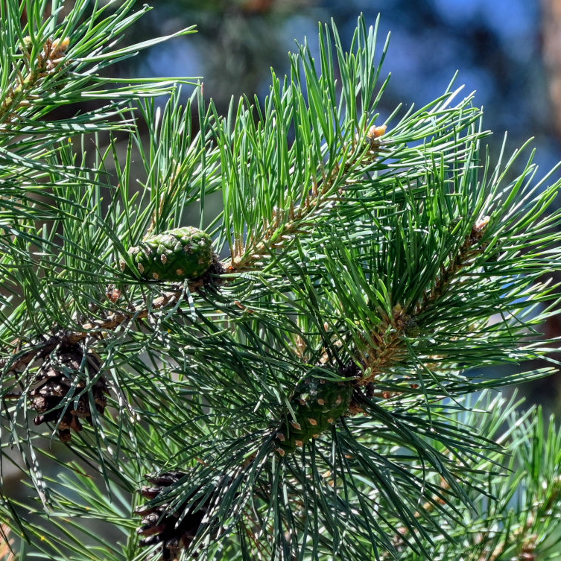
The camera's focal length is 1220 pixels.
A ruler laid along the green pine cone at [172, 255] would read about 38 millimetres.
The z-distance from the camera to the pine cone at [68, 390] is 523 millimetres.
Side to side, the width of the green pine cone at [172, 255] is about 21 millimetres.
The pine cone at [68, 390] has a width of 33 millimetres.
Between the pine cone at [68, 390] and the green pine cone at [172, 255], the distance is 78 millimetres.
